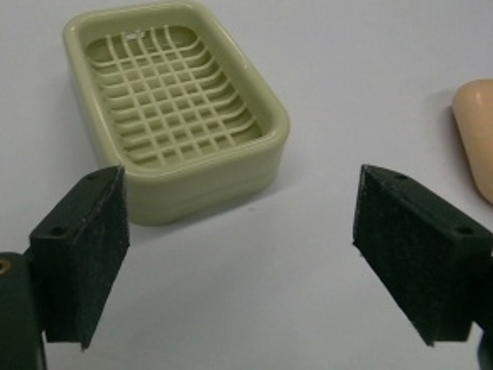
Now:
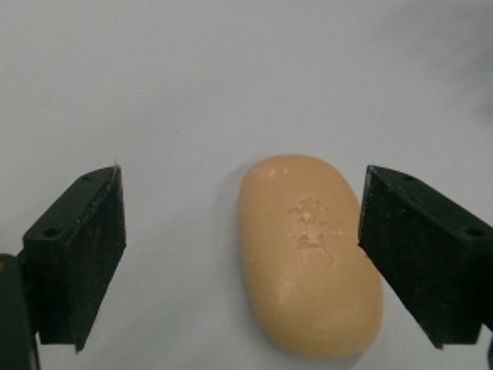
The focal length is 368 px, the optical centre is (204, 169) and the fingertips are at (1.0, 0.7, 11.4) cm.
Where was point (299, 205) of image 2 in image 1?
out of view
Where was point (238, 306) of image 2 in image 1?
[457, 177]
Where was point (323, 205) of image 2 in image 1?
out of view
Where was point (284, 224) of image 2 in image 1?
out of view
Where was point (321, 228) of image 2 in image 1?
out of view
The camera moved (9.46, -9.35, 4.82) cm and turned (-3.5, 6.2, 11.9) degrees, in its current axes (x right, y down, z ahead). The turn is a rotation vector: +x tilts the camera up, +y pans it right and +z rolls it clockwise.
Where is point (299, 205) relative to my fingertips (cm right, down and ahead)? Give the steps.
Match in image 1: out of view, so can't triangulate
Depth ~ 16.2 cm
Right of the camera = (x - centre x) * depth / focal length = (299 - 204) * 16.2 / 368 = 4.2 cm
Down from the camera = (y - centre y) * depth / focal length = (205 - 169) * 16.2 / 368 = 1.6 cm
Offset = (right, down, depth) - fingertips = (4.2, 1.6, 16.2) - (1.0, 0.7, 11.4) = (3.2, 0.9, 4.8) cm
Between the fingers? no
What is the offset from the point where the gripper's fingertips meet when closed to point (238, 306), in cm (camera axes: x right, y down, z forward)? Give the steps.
Match in image 1: (457, 177)
Lens distortion: small
Corrected for the turn = (457, 177) rotated by (3.5, -6.2, -11.9) degrees = (398, 110)
Shift in y = 110 - 306 = -196 px
Pixels from centre = 110 - 169 = -59 px
Depth = (focal length * move down - pixels from centre * move ahead) / shift = (368 * (-9.35) - (-59) * 4.82) / (-196) = (-3440.8 - (-284.38)) / (-196) = -3156.42 / (-196) = 16.1 cm
Right of the camera = (x - centre x) * depth / focal length = (238 - 204) * 16.1 / 368 = 1.5 cm
Down from the camera = (y - centre y) * depth / focal length = (306 - 169) * 16.1 / 368 = 6.0 cm
Offset = (right, down, depth) - fingertips = (1.5, 6.0, 16.1) - (1.0, 0.7, 11.4) = (0.5, 5.3, 4.7) cm
Between the fingers? no
